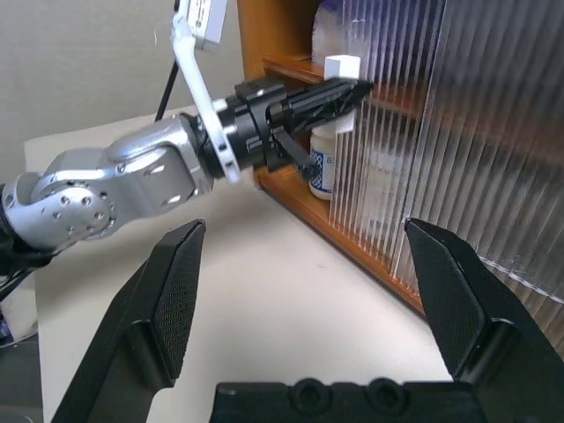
camera to the spot at (x=431, y=158) distance pls
[a] 14in [b] 8in
=> b
depth check: the spot at (x=382, y=382) beyond the spot at (x=434, y=99)?
[a] No [b] Yes
=> a
The spot at (x=431, y=195) and the spot at (x=122, y=290): which is further from the camera?
[a] the spot at (x=431, y=195) [b] the spot at (x=122, y=290)
=> a
how far between the spot at (x=382, y=382) and the spot at (x=122, y=290)
A rough figure will do.
=> 2in
please estimate depth for the spot at (x=219, y=137)
[a] 4in [b] 5in [c] 2in [d] 8in
=> d
